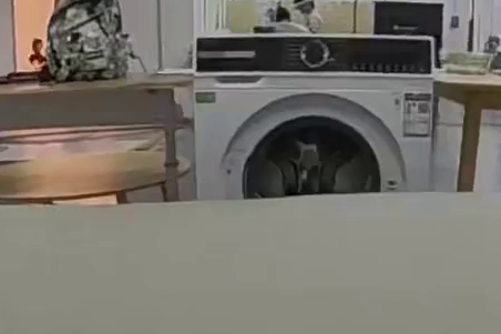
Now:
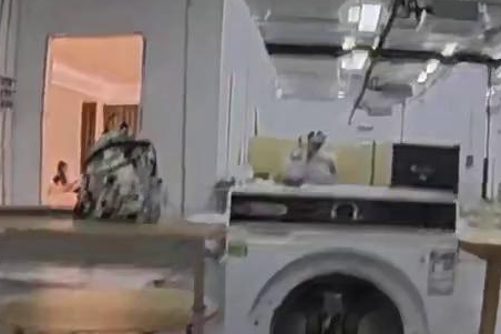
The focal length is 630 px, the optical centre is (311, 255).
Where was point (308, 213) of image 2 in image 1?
[278, 57]
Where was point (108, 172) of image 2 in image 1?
[71, 30]
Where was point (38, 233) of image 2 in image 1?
[4, 97]
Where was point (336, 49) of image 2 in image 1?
out of view
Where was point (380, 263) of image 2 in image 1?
[354, 106]
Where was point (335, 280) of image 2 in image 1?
[308, 125]
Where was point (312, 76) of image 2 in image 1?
out of view
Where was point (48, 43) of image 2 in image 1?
out of view
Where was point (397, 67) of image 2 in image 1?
out of view
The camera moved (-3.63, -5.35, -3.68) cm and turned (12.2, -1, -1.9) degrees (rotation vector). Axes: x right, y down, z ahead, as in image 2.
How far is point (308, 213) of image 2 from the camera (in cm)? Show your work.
Match in image 1: (278, 57)
Lens distortion: too large to triangulate
Estimated depth ≈ 156.0 cm
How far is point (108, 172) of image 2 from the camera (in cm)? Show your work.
Match in image 1: (71, 30)
Lens distortion: too large to triangulate
Estimated depth ≈ 178.6 cm
